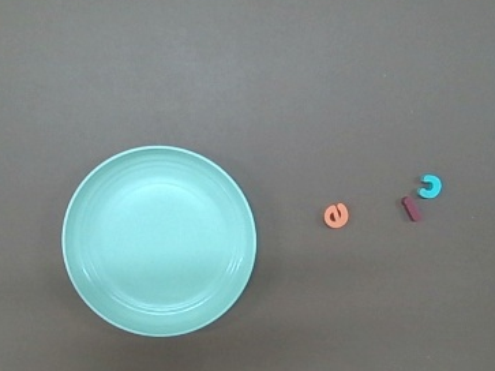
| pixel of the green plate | column 157, row 243 |
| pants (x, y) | Not found |
